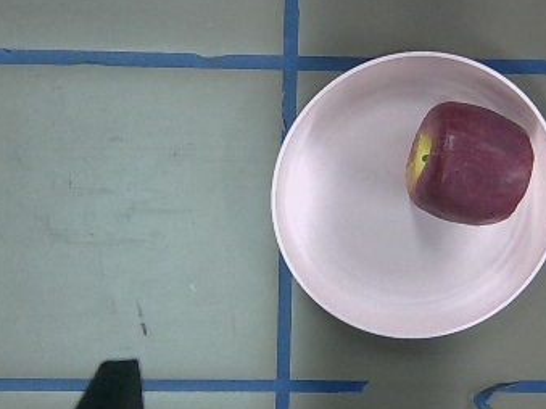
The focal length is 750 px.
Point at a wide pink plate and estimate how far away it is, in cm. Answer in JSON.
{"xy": [401, 272], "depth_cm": 53.8}
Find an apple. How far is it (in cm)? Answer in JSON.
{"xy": [469, 163], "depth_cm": 44.7}
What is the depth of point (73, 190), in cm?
52.4
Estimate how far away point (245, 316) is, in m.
0.55
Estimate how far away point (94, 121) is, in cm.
51.5
